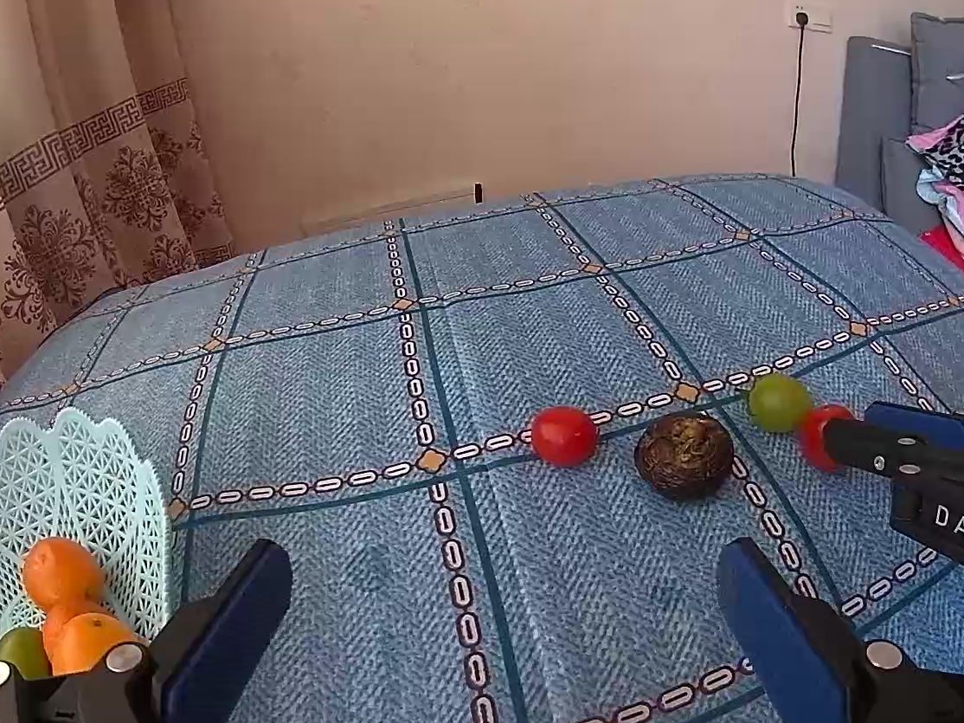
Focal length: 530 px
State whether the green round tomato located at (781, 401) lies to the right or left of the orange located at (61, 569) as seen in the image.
Right.
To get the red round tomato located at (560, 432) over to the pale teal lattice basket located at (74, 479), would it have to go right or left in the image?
Left.
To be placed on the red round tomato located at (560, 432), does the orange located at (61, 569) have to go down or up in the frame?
Up.
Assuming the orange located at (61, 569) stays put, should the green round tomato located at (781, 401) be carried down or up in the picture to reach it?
Down.
